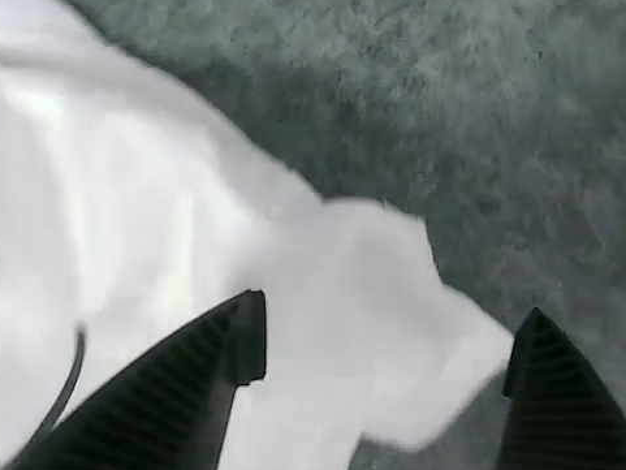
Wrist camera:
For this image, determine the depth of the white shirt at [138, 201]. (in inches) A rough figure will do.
Looking through the camera, the white shirt at [138, 201] is about 7in away.
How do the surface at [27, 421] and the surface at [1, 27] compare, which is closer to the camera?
Of the surface at [27, 421] and the surface at [1, 27], nearest the camera position is the surface at [1, 27].
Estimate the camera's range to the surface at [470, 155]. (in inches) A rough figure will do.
The camera sees the surface at [470, 155] at a depth of 7in.
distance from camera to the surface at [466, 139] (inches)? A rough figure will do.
The distance between the lens and the surface at [466, 139] is 7in.
